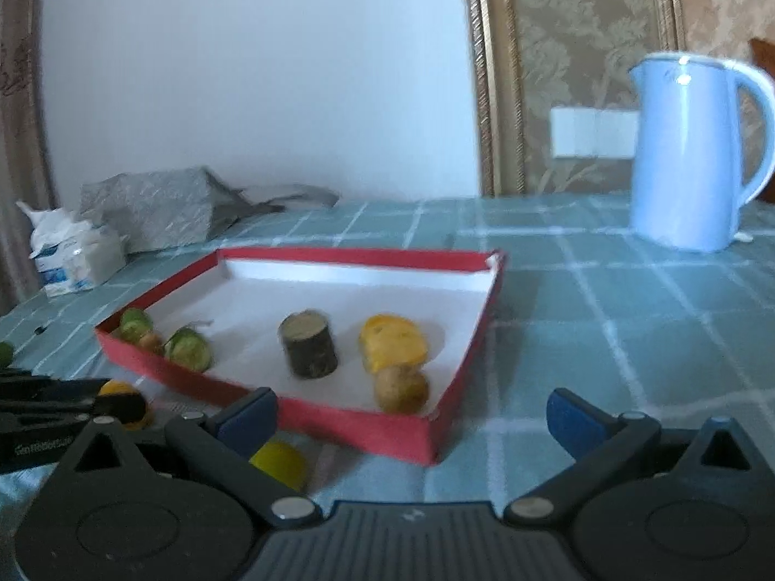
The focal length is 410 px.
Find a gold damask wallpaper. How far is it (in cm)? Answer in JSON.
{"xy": [584, 3], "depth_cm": 53.8}
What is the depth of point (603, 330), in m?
0.283
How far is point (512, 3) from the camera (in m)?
0.556
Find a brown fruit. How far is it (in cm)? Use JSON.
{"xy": [402, 390], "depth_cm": 21.2}
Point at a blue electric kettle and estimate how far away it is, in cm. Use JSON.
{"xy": [690, 190], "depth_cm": 38.1}
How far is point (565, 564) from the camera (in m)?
0.043
